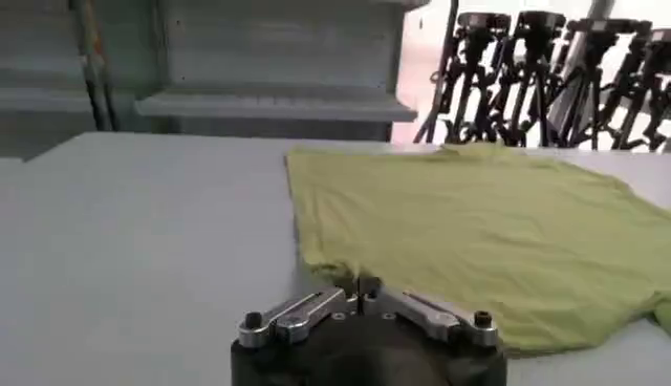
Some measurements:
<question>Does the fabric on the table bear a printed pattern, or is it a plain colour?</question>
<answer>The fabric is a plain colour, with no printed pattern visible.</answer>
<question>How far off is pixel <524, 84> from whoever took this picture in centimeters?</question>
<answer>Around 138.6 cm.</answer>
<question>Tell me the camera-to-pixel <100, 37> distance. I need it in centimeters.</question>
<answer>Around 88.5 cm.</answer>
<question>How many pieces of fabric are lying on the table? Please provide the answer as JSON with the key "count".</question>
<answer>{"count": 1}</answer>
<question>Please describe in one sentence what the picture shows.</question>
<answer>A robotic gripper is positioned at the edge of a yellow-green garment spread on a white table, with shelving and several black tripods in the background.</answer>
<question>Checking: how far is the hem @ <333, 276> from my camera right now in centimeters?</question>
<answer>Around 29.8 cm.</answer>
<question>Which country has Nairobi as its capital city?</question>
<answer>Kenya</answer>
